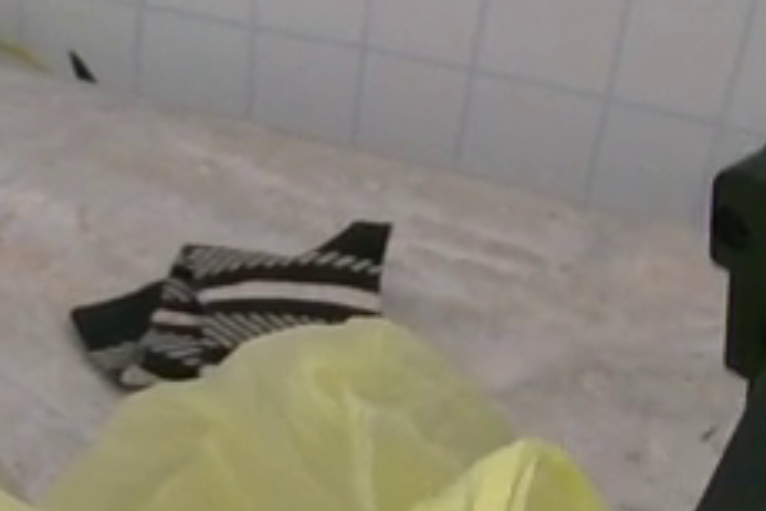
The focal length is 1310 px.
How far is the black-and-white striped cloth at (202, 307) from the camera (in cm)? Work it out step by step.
Real size ~ 13.6 cm
Opposite edges: (88, 347), (386, 244)
Size in the image = sqrt((386 - 88)**2 + (347 - 244)**2) = 315 px
Distance = focal length * real size / size in the image = 1310 * 13.6 / 315 = 56.6 cm
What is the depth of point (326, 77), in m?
0.785
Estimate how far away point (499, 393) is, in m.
0.542
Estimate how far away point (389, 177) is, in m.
0.688
